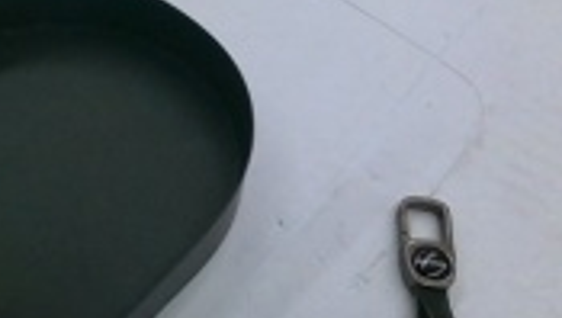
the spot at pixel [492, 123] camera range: 33.4 cm
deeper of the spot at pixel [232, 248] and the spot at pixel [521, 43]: The spot at pixel [521, 43]
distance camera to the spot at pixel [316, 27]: 35.0 cm
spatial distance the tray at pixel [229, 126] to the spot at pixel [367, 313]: 9.7 cm
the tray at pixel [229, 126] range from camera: 30.0 cm
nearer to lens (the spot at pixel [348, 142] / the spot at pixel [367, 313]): The spot at pixel [367, 313]
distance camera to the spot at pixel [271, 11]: 35.1 cm
